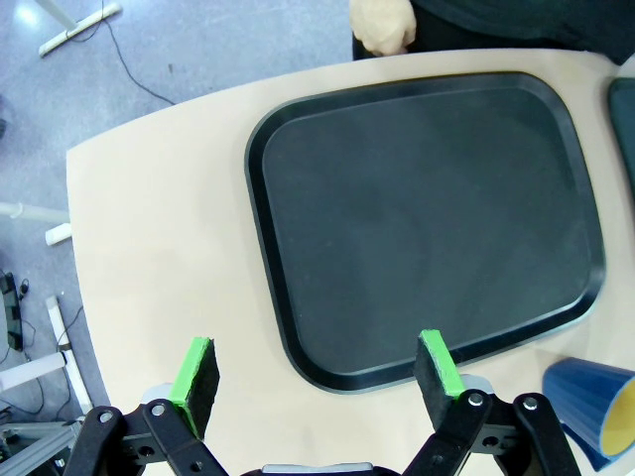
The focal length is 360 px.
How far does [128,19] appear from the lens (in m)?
1.264

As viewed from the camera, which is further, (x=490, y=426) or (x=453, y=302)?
(x=453, y=302)

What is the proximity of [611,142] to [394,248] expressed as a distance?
12.52 inches

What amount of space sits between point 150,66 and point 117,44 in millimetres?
267

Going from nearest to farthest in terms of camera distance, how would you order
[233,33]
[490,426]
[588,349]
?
1. [490,426]
2. [588,349]
3. [233,33]

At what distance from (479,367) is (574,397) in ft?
0.335

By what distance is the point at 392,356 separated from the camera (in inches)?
12.07

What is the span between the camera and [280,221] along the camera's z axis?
0.313m

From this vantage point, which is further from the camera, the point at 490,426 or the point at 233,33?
the point at 233,33

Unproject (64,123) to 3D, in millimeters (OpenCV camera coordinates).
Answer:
(-1113, -531, 1249)

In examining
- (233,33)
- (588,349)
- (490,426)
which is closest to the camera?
(490,426)

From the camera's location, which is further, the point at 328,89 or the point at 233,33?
the point at 233,33

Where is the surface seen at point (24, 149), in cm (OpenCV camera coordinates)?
(-138.2, -44.6, 125.0)

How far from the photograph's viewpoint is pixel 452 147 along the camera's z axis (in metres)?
0.315

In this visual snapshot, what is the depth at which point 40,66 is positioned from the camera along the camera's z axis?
1.271 meters

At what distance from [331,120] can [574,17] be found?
13.63 inches

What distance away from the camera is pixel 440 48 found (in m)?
0.385

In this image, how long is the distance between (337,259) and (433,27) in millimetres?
310

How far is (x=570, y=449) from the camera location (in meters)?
0.065

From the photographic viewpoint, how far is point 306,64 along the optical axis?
4.017ft

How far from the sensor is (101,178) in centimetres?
32.1

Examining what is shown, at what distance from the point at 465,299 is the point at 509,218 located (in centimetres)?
9.0

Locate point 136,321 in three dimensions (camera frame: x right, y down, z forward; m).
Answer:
(-0.175, 0.076, 0.314)
